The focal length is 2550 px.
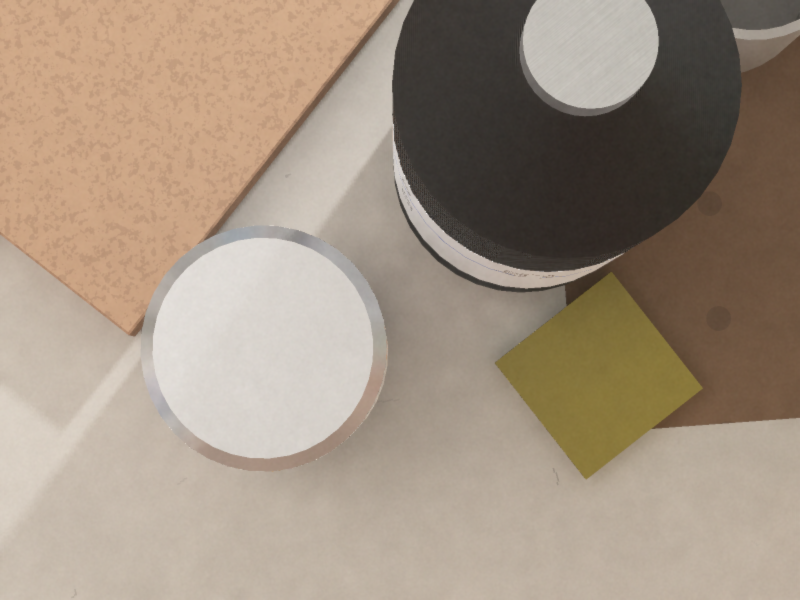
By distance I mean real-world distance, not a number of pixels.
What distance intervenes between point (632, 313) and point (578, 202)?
0.252 meters

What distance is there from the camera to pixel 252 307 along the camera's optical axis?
763mm

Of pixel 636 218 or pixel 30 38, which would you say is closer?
pixel 636 218

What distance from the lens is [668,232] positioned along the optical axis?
34.42 inches

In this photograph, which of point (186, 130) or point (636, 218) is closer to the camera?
point (636, 218)

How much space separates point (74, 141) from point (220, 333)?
0.123m

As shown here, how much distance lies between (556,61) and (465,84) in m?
0.050

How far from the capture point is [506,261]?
0.700 meters

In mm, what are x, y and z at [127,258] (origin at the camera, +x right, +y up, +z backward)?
(-91, 14, -852)

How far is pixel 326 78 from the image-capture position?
33.62 inches

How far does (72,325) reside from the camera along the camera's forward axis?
87.3 cm

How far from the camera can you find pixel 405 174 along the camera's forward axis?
712 millimetres

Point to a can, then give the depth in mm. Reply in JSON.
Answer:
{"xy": [264, 348], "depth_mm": 763}

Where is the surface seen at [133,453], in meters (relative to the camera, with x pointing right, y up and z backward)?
(-0.091, -0.052, -0.872)

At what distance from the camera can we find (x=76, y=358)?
873 millimetres

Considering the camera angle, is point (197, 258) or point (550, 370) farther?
point (550, 370)

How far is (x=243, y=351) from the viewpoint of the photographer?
30.04 inches

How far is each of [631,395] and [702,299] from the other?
4.2 cm
